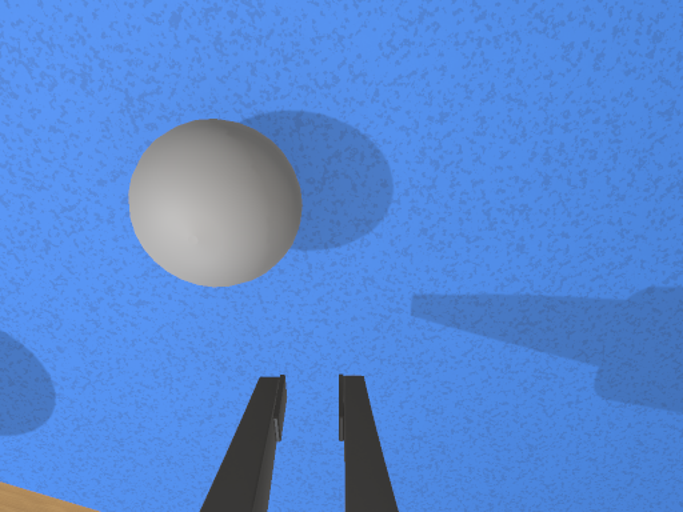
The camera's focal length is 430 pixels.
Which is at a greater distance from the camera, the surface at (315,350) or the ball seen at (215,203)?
The surface at (315,350).
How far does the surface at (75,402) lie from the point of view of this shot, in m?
0.235 m.
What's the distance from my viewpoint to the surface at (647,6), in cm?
14.4 cm.
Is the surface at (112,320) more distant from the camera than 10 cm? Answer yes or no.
Yes.
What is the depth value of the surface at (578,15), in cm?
14.6 cm.
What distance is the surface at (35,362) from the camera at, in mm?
222 mm.
